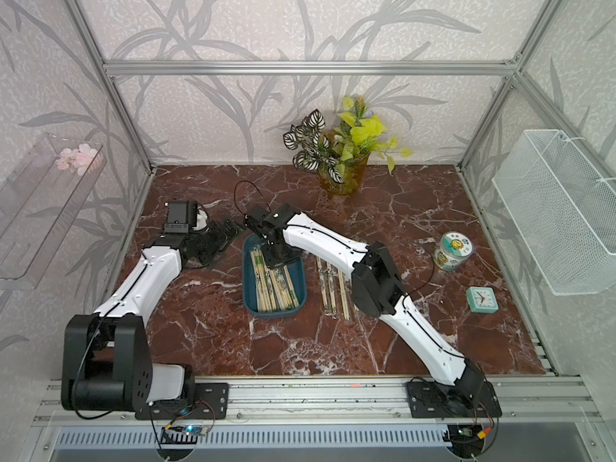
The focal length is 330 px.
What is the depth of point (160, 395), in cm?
56.4
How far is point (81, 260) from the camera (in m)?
0.90
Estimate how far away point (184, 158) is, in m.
1.26
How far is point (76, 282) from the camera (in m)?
0.88
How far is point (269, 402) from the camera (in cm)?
76.2
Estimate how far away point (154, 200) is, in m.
1.14
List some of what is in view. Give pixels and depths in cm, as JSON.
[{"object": "small green square clock", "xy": [479, 300], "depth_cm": 88.2}, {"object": "green artificial plant", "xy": [345, 150], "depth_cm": 96.9}, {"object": "amber glass vase", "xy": [351, 173], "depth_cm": 118.4}, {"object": "pink artificial flower", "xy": [86, 160], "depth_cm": 77.0}]
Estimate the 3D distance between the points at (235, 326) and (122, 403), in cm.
45.3
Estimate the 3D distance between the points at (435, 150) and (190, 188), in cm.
90.4
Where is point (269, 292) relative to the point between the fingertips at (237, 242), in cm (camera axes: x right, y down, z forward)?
8.2, 14.2, 3.1
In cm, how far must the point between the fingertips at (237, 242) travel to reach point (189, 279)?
20.0
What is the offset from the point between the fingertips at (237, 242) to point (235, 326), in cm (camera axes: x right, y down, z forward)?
-0.2, 21.7, -1.7
